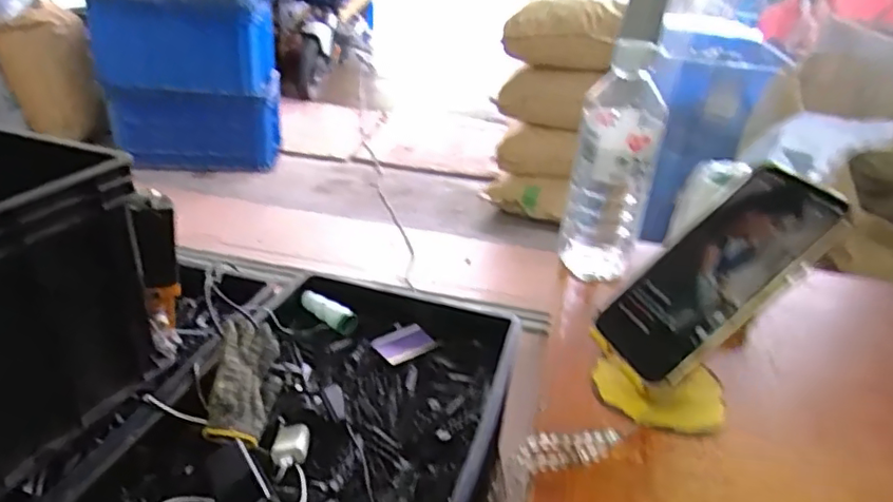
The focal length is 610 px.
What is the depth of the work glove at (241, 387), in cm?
84.8
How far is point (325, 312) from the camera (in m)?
1.029
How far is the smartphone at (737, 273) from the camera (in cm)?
40.4
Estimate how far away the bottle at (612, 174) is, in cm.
55.1
